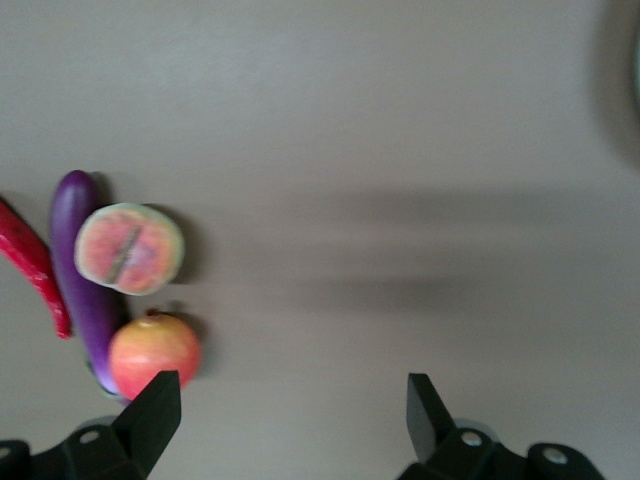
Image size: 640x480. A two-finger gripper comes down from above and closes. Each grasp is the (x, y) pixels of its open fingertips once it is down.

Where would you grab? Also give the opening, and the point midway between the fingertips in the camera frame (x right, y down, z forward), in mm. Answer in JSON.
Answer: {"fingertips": [[105, 200], [168, 289]], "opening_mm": 90, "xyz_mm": [-156, 4, 326]}

